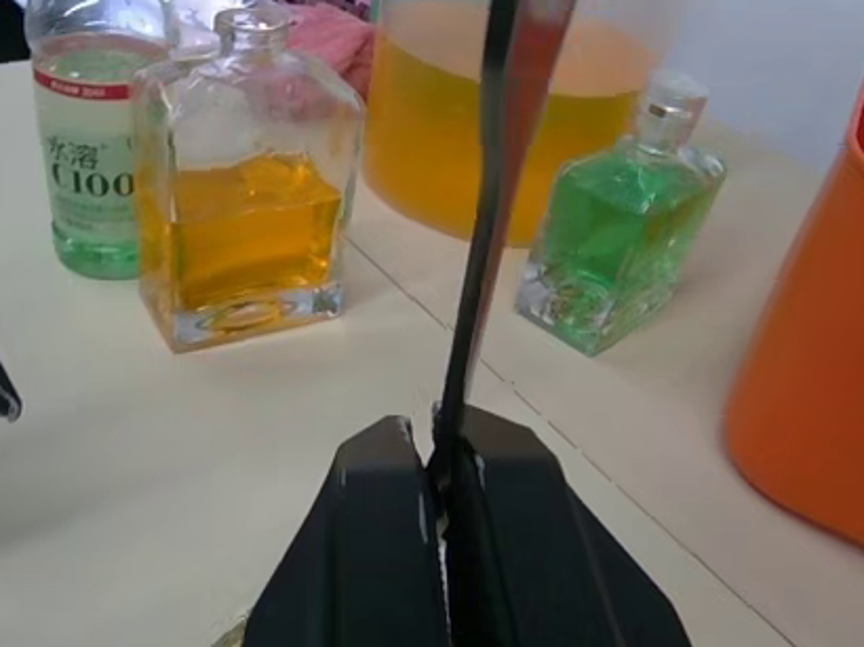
### What is the maximum extent of the small green bottle at pixel column 629, row 207, in cm?
Roughly 14cm

